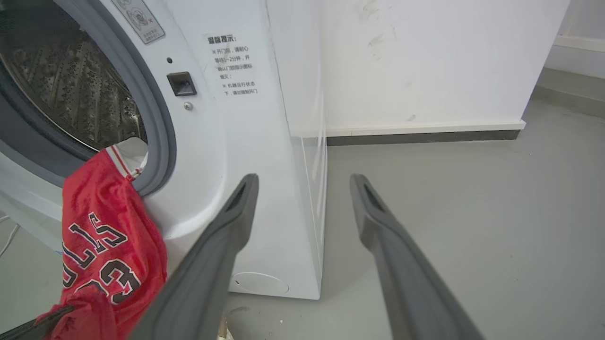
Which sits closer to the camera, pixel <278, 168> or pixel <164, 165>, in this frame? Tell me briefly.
Pixel <278, 168>, I think.
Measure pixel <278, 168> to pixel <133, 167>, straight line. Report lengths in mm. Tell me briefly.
About 285 millimetres.
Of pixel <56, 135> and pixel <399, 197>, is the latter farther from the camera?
Yes.
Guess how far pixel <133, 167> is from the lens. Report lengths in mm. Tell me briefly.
About 382 millimetres.
